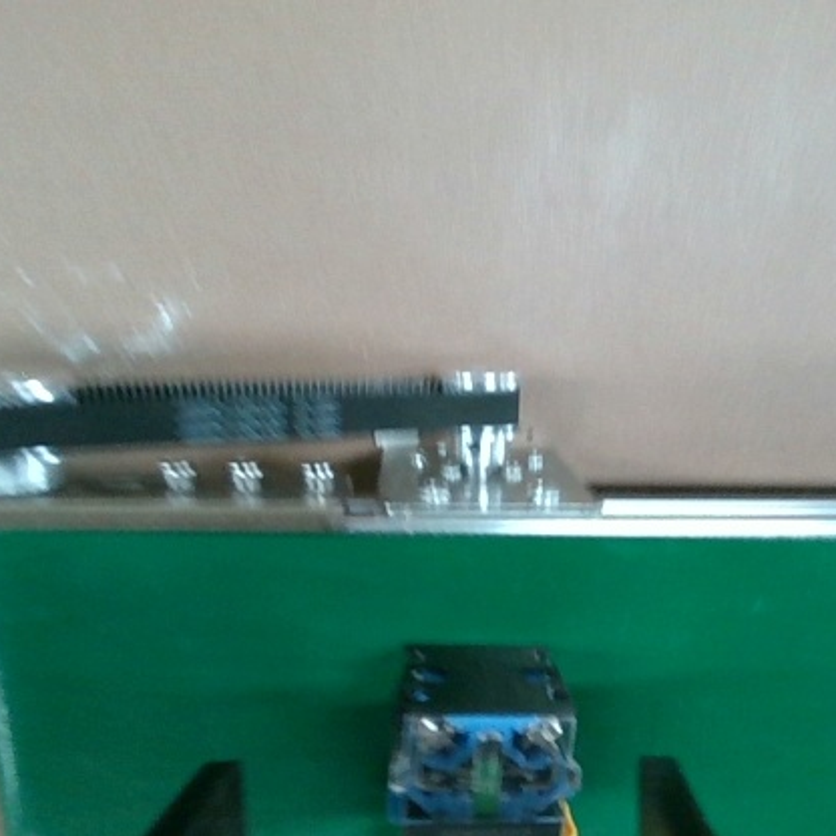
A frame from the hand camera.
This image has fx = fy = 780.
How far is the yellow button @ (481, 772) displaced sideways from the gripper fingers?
right: 8 mm

